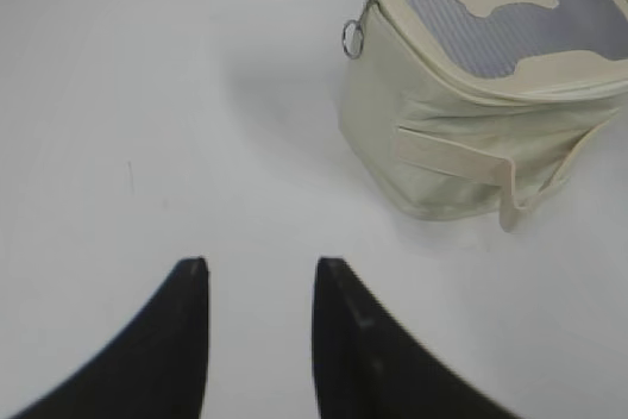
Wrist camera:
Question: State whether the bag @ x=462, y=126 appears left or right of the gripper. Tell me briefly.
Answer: Easy: right.

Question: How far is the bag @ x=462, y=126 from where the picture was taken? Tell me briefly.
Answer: The depth is 372 mm.

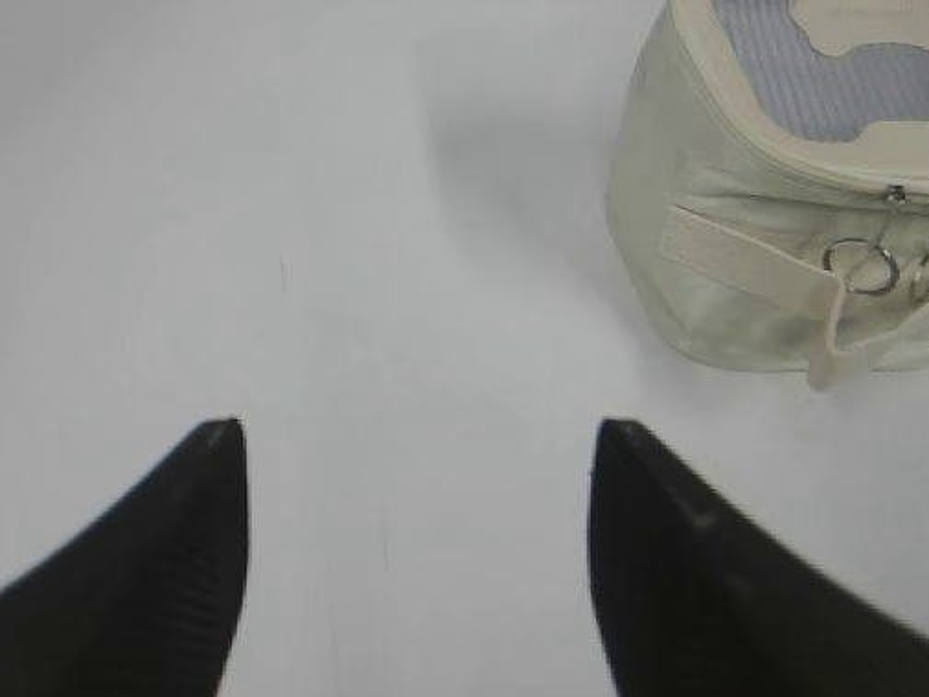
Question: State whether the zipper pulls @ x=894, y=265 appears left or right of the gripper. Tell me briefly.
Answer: Easy: right.

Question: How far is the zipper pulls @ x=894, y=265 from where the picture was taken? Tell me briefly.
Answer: The depth is 371 mm.

